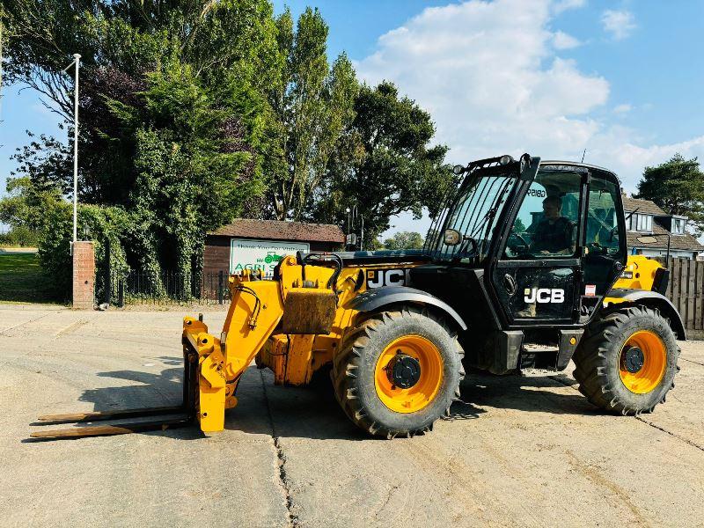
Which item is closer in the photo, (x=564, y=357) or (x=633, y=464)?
(x=633, y=464)

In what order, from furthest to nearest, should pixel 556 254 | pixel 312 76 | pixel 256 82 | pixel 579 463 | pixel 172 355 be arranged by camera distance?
pixel 312 76 > pixel 256 82 > pixel 172 355 > pixel 556 254 > pixel 579 463

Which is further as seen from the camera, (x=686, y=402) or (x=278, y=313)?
(x=686, y=402)

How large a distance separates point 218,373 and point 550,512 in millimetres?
2764

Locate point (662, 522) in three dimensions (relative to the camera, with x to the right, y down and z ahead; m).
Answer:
(1.98, 1.65, 3.60)

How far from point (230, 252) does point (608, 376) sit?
16.0 meters

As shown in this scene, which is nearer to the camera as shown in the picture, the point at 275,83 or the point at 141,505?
the point at 141,505

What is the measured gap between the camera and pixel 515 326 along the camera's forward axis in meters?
5.60

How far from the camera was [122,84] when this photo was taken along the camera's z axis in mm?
19797

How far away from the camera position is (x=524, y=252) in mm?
5598

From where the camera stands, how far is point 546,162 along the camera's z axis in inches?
222

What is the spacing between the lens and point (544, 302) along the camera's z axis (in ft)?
18.6

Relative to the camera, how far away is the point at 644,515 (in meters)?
3.69

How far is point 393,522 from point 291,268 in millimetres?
2566

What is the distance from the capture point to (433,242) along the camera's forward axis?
652cm

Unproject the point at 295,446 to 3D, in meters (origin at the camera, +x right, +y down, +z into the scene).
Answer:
(-0.48, 1.56, 4.81)

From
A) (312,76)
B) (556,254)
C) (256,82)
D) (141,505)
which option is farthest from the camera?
(312,76)

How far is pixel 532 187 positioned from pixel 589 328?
166 centimetres

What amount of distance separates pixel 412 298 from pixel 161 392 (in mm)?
3421

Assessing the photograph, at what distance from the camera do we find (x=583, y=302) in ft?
19.2

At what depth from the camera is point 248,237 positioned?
20.3m

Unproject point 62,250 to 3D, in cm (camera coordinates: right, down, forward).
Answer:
(-853, -40, 1664)

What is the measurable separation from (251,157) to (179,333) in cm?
1176
